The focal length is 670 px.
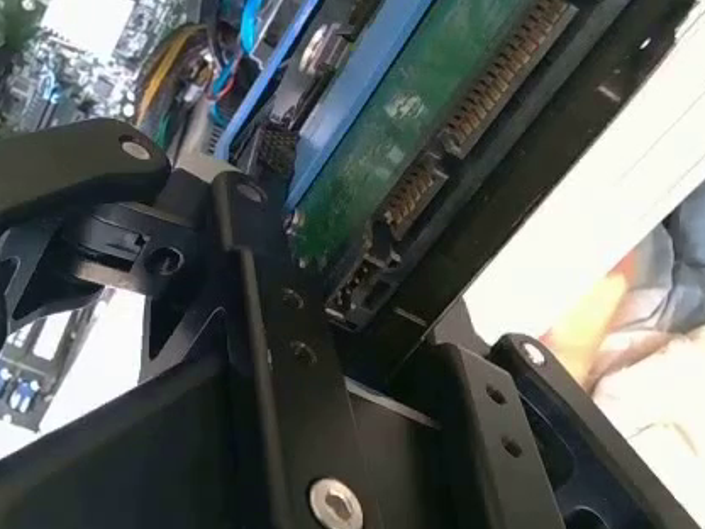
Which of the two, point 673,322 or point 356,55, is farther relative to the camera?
point 673,322

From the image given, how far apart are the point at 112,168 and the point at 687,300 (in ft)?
2.723

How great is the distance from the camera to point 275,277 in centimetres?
9.4

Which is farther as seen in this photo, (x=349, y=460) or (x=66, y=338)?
(x=66, y=338)

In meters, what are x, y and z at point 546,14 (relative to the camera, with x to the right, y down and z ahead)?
(0.026, -0.033, 0.090)

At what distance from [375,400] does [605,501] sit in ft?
0.123

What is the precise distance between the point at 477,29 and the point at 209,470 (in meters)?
0.072

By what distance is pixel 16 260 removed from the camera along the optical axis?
0.091 m

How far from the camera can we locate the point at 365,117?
0.121 m

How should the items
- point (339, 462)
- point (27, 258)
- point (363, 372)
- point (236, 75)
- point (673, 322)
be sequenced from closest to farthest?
point (339, 462) < point (27, 258) < point (363, 372) < point (236, 75) < point (673, 322)

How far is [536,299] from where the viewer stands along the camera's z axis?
58.5cm

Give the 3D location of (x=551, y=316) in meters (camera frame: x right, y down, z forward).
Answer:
(0.170, 0.043, 0.599)

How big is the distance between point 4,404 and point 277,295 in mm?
411

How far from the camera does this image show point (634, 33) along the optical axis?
0.087 meters

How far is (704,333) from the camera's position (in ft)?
2.642

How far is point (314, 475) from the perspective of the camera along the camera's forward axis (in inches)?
2.69

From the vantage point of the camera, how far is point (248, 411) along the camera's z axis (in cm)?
7.4

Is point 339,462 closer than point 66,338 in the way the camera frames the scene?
Yes

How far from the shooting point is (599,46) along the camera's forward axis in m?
0.089

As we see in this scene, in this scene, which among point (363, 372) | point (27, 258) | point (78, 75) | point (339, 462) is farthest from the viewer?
point (78, 75)

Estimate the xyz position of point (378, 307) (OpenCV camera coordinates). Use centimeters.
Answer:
(0.4, 0.7, 11.0)

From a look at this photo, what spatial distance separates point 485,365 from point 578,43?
49mm

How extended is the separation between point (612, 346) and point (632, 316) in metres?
0.059
